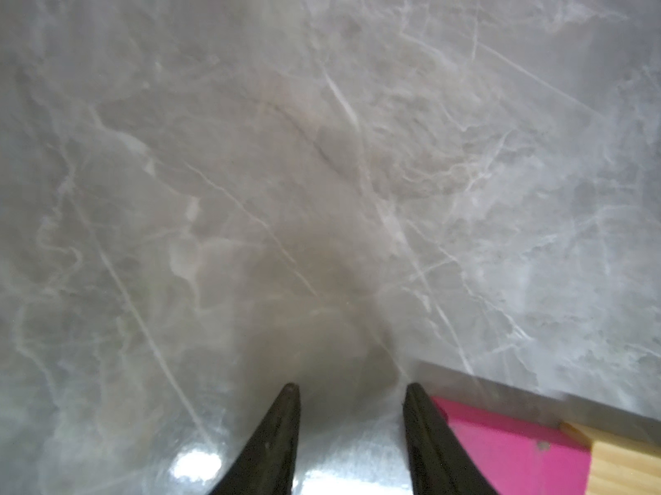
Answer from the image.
### What's the range from the camera to point (338, 37)? A rough figure will do.
11 cm.

### What's the range from the camera to point (527, 65)? A rough figure will do.
11 cm.

### What's the range from the camera to point (87, 319)? A rough figure will do.
10 cm.

### What's the range from the camera to point (507, 298)? A rough figure will do.
11 cm.

### What's the range from the camera to point (403, 283)? A rough figure will do.
10 cm.

### What's the range from the camera to point (588, 295)? A rough figure will do.
11 cm.

